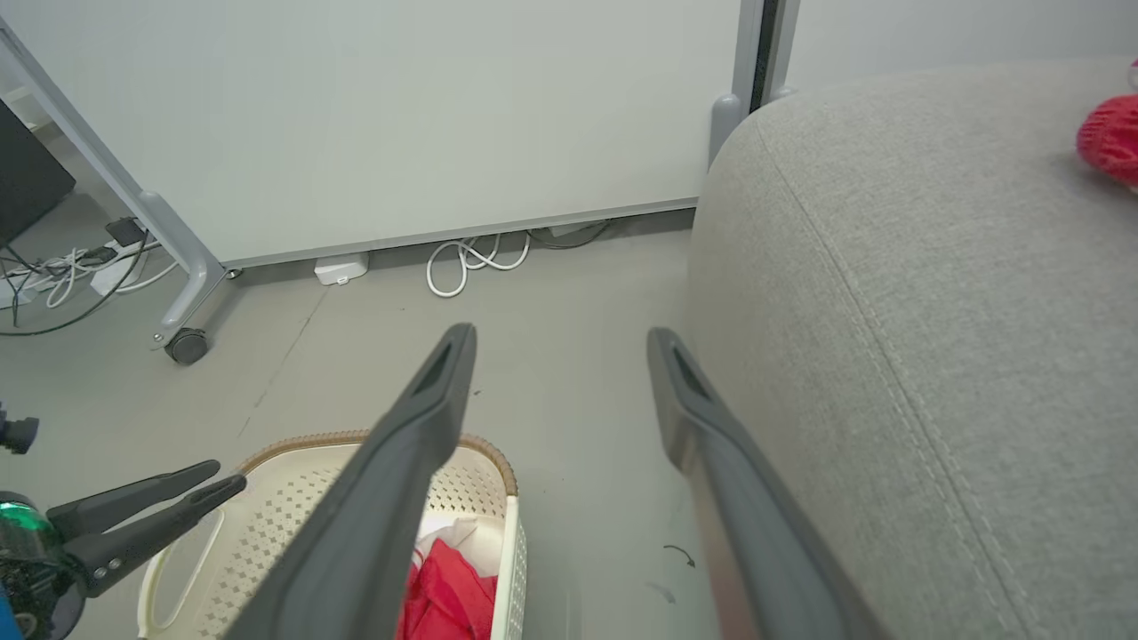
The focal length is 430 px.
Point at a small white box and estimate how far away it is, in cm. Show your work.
Location: (340, 268)
Edge pixels: (315, 273), (367, 266)
Apparent size = sqrt((367 - 315)**2 + (273 - 266)**2) = 52 px
True size ~ 9.9 cm
Distance from the camera = focal length * true size / apparent size = 430 * 9.9 / 52 = 81.9 cm
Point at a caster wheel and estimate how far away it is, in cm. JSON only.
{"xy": [188, 345], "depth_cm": 73.6}
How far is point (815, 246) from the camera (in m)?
0.241
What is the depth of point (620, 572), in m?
0.436
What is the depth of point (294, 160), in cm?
67.2
